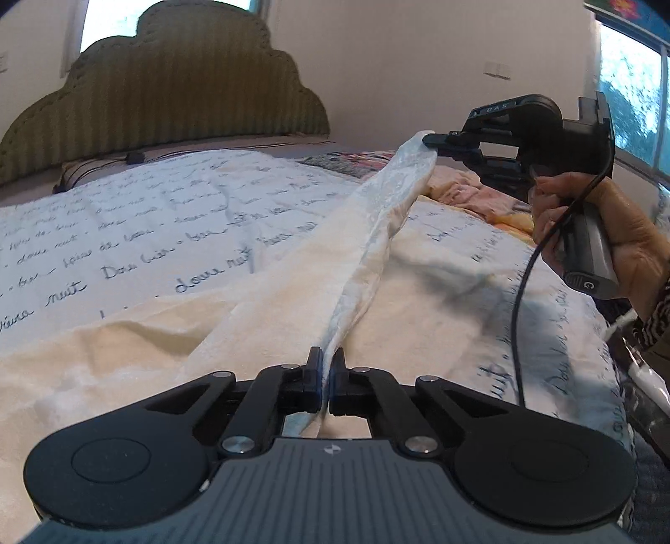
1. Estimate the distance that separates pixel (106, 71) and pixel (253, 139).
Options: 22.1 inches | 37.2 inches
37.2 inches
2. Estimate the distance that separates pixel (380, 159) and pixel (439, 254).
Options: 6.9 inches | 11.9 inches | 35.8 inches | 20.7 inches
35.8 inches
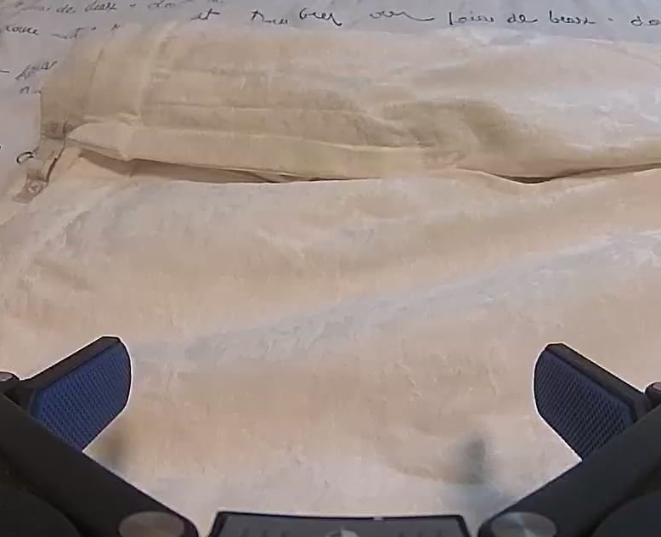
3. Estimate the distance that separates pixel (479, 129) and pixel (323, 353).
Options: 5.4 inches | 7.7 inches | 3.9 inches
5.4 inches
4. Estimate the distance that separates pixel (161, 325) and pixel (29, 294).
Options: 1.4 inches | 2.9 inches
2.9 inches
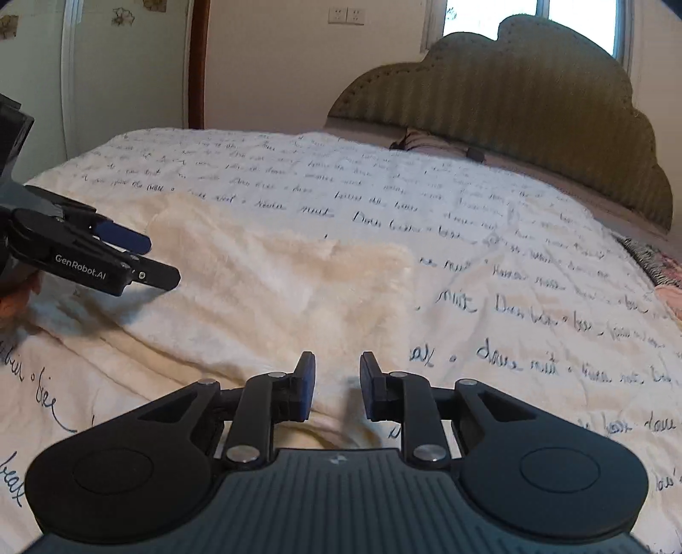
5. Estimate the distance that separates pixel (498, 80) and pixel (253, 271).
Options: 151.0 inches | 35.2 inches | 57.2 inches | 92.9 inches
57.2 inches
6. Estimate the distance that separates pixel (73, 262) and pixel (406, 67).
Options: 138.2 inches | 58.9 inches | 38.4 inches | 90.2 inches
58.9 inches
